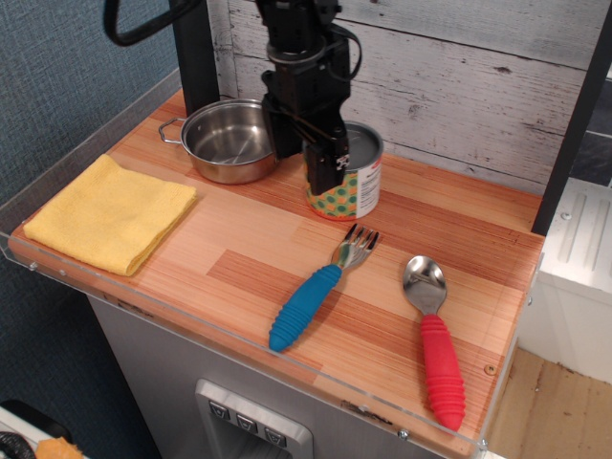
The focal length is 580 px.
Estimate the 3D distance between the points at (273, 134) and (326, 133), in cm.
7.8
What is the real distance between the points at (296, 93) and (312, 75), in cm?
1.6
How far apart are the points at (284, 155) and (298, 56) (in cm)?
11.7
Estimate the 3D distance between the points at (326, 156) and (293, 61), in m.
0.070
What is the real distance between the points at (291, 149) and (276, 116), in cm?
4.0
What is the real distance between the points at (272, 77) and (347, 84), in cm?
6.3
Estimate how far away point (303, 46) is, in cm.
37.0
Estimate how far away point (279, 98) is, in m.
0.419
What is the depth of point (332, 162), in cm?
40.6
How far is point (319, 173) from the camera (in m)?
0.414
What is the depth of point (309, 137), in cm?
42.1
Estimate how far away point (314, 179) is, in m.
0.425
